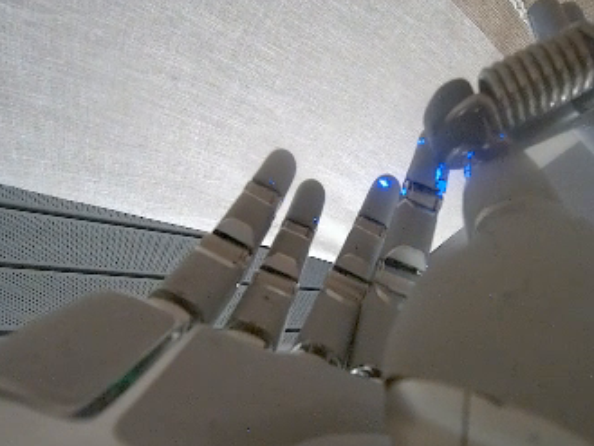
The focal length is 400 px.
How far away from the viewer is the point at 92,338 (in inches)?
2.62

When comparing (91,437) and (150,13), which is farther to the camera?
(150,13)

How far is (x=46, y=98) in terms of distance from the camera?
0.51m

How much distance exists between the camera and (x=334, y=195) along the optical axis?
732 mm

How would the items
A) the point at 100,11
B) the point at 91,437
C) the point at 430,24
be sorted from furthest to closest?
the point at 430,24 > the point at 100,11 > the point at 91,437

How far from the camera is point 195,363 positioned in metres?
0.06

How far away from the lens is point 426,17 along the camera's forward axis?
512 millimetres

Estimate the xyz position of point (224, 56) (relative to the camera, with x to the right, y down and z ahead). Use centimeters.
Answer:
(-8.1, -17.9, 50.6)

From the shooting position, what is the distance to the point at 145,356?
0.215 feet

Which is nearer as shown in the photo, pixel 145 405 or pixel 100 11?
pixel 145 405

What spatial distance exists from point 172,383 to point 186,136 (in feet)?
1.80

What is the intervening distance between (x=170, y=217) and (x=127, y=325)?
645 mm

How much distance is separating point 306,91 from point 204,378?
1.746ft

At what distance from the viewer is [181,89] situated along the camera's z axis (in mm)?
529

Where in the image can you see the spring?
(544, 71)

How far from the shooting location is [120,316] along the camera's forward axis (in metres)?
0.07

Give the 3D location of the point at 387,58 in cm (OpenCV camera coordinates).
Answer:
(12.4, -20.1, 54.4)

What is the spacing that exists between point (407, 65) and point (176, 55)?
295 millimetres
